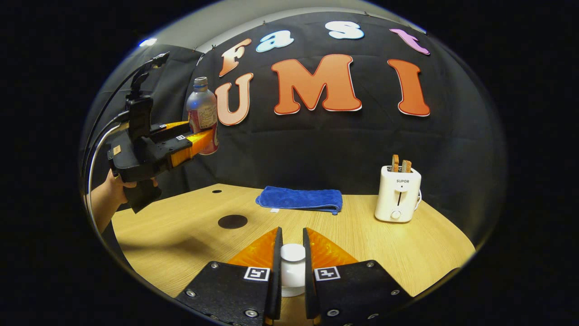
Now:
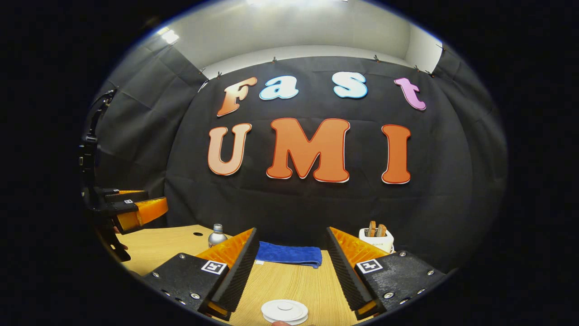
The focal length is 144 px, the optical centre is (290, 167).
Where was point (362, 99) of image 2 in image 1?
[360, 39]
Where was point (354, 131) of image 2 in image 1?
[358, 64]
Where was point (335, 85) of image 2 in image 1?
[330, 30]
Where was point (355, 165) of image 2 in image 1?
[366, 94]
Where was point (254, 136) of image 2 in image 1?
[257, 82]
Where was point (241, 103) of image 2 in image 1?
[240, 60]
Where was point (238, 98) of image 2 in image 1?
[236, 57]
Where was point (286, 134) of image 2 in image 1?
[288, 73]
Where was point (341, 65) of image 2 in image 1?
[332, 17]
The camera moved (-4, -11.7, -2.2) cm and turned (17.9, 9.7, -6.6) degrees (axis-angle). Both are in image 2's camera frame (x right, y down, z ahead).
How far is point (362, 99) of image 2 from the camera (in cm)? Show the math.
Match in image 1: (360, 39)
Lens distortion: too large to triangulate
Depth by eye ≈ 58.2 cm
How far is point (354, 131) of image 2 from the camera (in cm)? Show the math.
Match in image 1: (358, 64)
Lens distortion: too large to triangulate
Depth by eye ≈ 55.4 cm
